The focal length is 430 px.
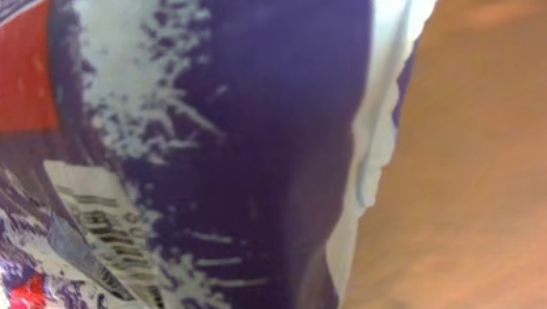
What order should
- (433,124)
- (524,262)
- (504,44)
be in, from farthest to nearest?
(524,262) > (504,44) > (433,124)

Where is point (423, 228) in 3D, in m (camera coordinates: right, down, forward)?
(0.116, 0.057, 0.345)

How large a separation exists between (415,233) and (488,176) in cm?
9.1

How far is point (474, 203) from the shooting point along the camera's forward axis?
1.212ft

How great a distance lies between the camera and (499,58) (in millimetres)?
372

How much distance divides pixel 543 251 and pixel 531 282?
3.1cm

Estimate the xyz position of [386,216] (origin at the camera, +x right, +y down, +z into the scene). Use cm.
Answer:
(8.3, 4.6, 32.7)

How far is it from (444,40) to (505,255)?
198mm

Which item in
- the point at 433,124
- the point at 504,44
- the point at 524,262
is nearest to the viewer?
the point at 433,124

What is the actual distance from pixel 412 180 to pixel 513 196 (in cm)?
12.0

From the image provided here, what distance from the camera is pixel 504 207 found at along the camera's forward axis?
0.387m

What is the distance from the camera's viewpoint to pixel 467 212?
36.7cm

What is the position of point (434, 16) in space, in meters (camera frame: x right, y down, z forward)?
(0.125, -0.108, 0.336)

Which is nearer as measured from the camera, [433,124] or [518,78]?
[433,124]

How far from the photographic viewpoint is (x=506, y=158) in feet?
1.262

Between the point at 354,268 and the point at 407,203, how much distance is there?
0.216 ft

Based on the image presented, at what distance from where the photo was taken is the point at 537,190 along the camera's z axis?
16.00 inches

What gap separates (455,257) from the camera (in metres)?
0.364

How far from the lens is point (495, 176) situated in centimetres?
37.9

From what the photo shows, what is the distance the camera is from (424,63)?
0.335 meters

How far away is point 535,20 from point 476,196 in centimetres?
16.9

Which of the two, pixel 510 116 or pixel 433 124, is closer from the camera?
pixel 433 124
